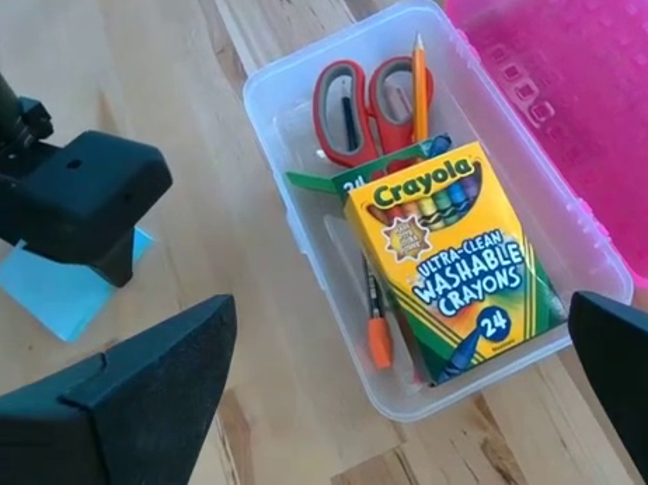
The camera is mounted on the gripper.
Lateral offset, tool tip to the red-handled scissors near (361, 110)?
Answer:
The left-right offset of the red-handled scissors near (361, 110) with respect to the end effector is 13 mm to the left.
Is the orange pencil near (379, 338) left or right of the gripper, and by how much?
Answer:
The sideways correction needed to align the end effector with the orange pencil near (379, 338) is 3 mm to the left.
The crayon box near (449, 261): left or right of the hand?
Answer:
To line up with the crayon box near (449, 261), the gripper must shift right.
What lateral and vertical jog brings the TCP onto the line toward the wooden pencil near (420, 79)?
Answer:
The alignment correction needed for the wooden pencil near (420, 79) in the gripper's frame is 22 mm to the right and 47 mm up.
Would the hand remain short of the orange pencil near (379, 338) following a 53 mm forward move along its axis?
Answer:
Yep
